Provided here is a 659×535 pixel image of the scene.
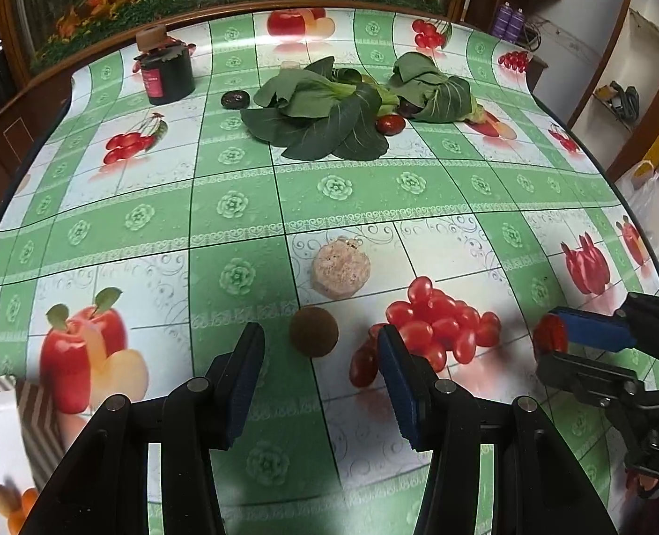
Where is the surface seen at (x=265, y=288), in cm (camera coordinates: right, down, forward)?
(-3.3, 1.1, 14.9)

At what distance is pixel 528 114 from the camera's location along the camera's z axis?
1.088 feet

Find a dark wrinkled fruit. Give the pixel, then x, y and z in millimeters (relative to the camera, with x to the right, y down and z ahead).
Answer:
[234,99], at (-86, -154, 222)

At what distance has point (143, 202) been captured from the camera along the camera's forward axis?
0.553 feet

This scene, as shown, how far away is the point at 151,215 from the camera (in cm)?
16.4

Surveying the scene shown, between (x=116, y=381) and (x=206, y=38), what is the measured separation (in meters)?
0.396

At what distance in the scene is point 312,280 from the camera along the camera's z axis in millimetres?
154

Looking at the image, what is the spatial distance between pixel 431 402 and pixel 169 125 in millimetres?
286

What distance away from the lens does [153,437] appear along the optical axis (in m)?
0.062

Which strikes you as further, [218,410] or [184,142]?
[184,142]

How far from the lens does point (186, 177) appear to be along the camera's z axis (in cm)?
18.3

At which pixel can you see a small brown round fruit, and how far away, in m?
[313,331], 0.135 m

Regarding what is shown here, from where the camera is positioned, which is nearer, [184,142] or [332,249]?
[332,249]

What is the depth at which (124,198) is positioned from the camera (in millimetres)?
169

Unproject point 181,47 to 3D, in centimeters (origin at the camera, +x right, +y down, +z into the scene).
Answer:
(-15.7, -23.7, 21.1)

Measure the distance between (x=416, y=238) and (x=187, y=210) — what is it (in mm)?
148

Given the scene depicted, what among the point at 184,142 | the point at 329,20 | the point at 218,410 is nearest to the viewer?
the point at 218,410

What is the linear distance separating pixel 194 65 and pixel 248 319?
0.345 meters

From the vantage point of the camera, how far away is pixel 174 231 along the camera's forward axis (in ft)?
0.524
